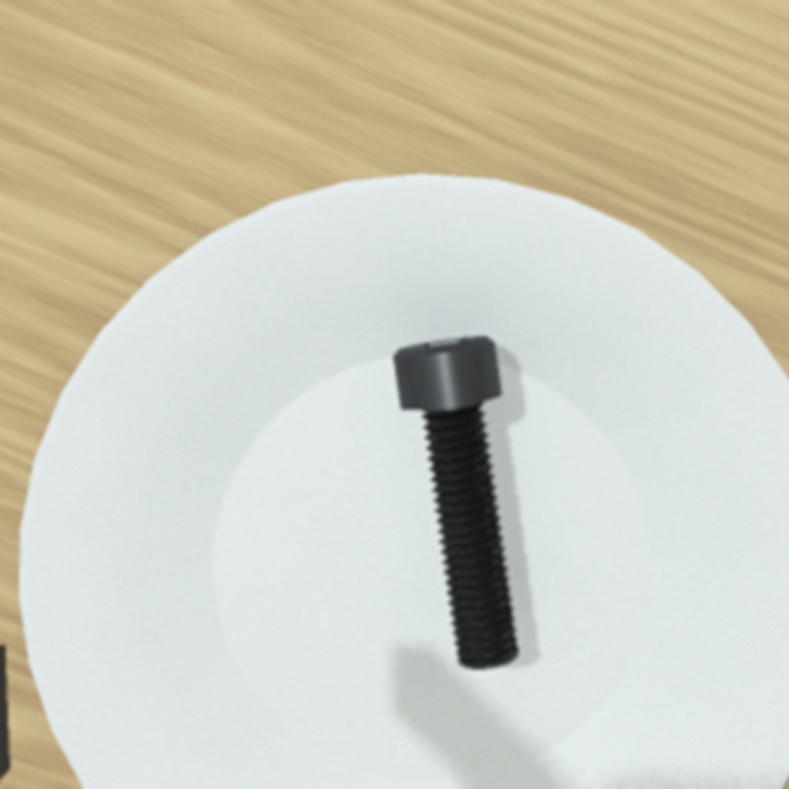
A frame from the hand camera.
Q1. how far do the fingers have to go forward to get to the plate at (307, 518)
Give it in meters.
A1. About 0.137 meters.

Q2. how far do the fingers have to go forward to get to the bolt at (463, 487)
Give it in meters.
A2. About 0.115 meters.

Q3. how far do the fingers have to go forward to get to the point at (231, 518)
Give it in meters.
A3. About 0.137 meters.

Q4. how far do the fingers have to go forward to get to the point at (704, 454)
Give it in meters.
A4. About 0.129 meters.

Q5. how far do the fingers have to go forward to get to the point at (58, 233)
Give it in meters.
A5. About 0.140 meters.

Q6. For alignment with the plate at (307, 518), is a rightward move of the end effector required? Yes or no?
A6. No.

